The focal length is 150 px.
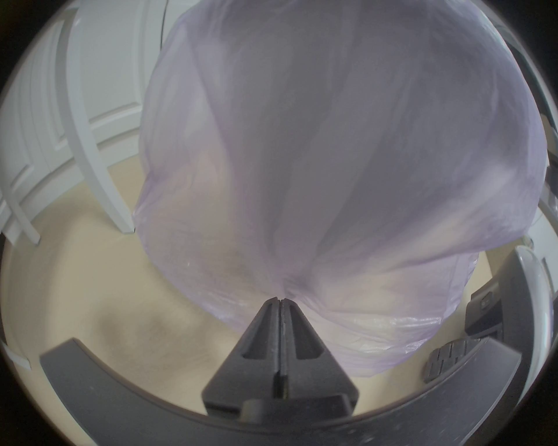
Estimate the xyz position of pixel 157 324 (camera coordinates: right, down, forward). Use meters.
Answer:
(-0.146, 0.123, 0.129)

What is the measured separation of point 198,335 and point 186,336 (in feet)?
0.05

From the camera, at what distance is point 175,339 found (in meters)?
0.13

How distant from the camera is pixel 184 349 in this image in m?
0.12

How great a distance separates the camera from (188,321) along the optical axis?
14.4 centimetres

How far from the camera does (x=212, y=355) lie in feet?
0.42

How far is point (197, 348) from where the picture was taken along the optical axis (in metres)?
0.13

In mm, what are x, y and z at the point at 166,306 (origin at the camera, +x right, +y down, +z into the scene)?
(-140, 104, 146)

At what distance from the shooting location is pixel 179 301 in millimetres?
156

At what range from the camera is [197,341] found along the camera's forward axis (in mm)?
132

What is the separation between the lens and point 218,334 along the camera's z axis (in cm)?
14.4

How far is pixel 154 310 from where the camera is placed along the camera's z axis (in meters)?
0.14

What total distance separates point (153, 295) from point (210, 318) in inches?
3.31

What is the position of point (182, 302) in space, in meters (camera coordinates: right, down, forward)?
(-0.121, 0.099, 0.156)
